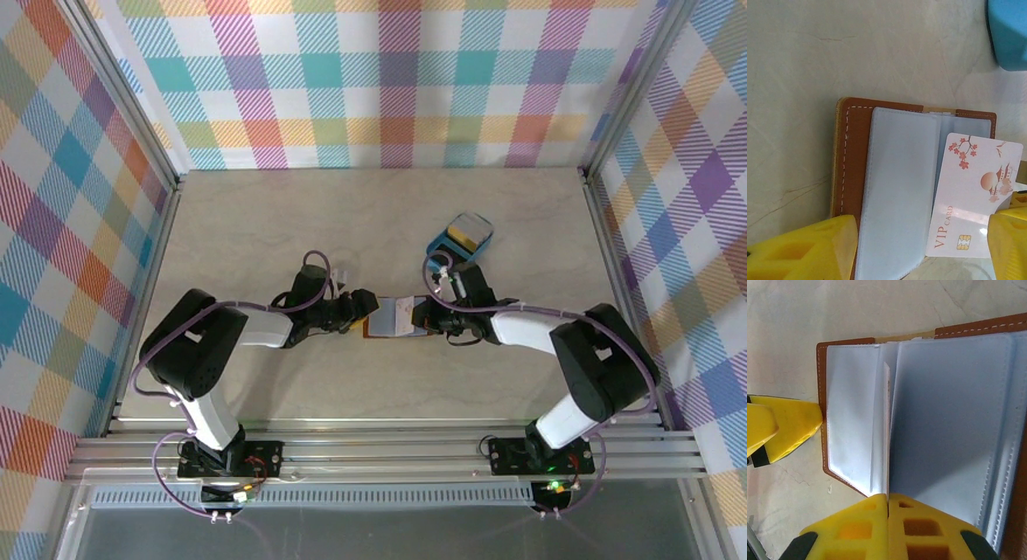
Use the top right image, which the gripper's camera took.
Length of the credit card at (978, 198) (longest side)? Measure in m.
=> about 0.086 meters
